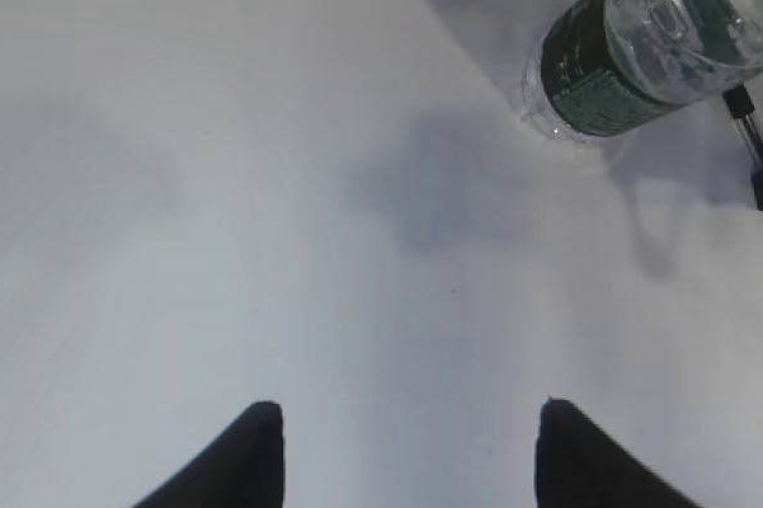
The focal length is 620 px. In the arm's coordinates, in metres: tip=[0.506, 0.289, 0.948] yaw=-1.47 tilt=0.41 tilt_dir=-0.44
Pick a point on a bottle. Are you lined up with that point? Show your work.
Bottle: pixel (640, 61)
Where the gripper would land: (324, 350)
Gap right in the image ≈ 0.105 m
Gap up in the image ≈ 0.114 m
Image right, in the arm's axes = (cos(yaw), sin(yaw)) = (cos(-1.47), sin(-1.47)) = (0.101, -0.995)
Image up, in the arm's axes = (-sin(yaw), cos(yaw)) = (0.995, 0.101)
Move = gap right · image right + gap up · image up = 0.105 · (0.101, -0.995) + 0.114 · (0.995, 0.101) = (0.124, -0.093) m
Target = tip + move = (0.506, 0.289) + (0.124, -0.093) = (0.630, 0.196) m
Distance to move = √(0.124² + (-0.093)²) = 0.155 m
Lined up (within 0.02 m)? 0.155 ≥ 0.02, so no
